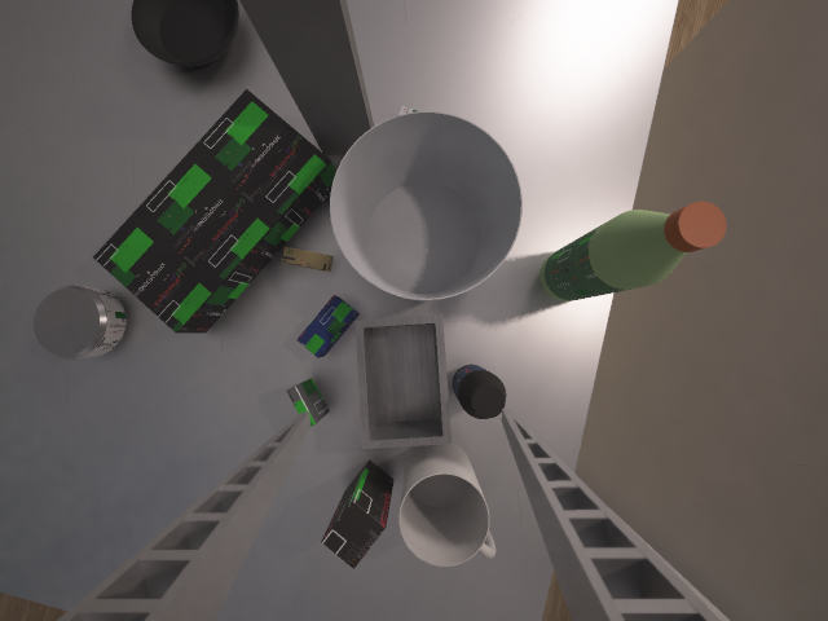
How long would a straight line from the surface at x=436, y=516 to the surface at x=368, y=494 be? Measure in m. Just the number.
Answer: 0.10
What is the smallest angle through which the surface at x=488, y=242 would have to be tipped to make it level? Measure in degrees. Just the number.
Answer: 79
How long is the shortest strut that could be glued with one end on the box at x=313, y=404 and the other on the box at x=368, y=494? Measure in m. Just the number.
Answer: 0.07
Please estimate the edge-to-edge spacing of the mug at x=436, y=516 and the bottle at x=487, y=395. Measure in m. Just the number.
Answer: 0.05
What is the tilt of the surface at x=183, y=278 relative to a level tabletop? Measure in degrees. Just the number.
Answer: 0
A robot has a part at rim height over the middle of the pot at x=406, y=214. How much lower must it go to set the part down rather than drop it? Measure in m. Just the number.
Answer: 0.11
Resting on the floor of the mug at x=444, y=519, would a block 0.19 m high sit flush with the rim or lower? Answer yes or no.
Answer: no
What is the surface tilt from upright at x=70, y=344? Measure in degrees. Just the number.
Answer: 90
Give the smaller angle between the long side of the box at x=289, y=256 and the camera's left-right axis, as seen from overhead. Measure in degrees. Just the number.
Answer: 11
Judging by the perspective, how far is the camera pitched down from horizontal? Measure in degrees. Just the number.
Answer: 87
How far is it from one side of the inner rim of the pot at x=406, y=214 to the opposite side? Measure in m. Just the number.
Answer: 0.17
